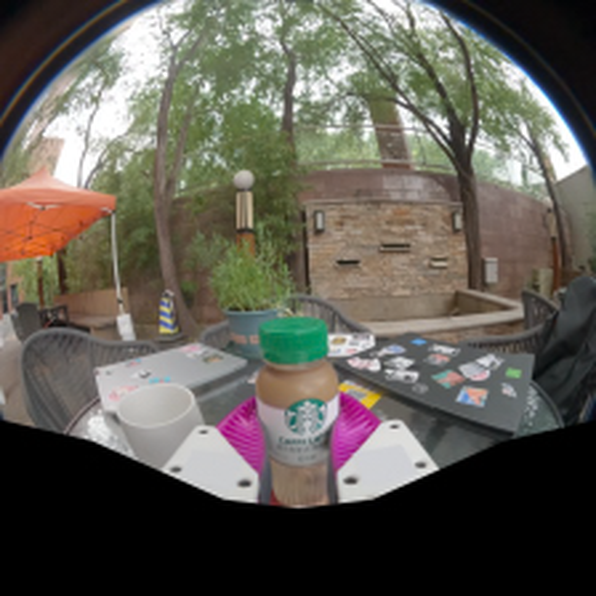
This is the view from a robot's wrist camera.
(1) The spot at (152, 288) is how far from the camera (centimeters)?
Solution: About 355.5 centimeters
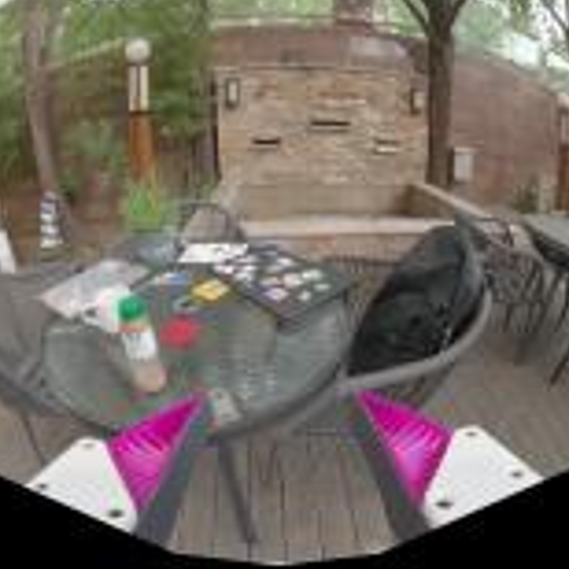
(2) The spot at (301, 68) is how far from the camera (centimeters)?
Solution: About 302.3 centimeters
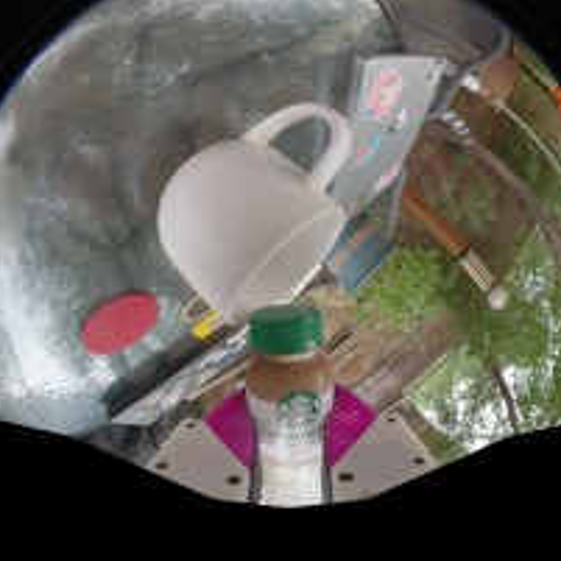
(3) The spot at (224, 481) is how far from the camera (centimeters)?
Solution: About 9.7 centimeters
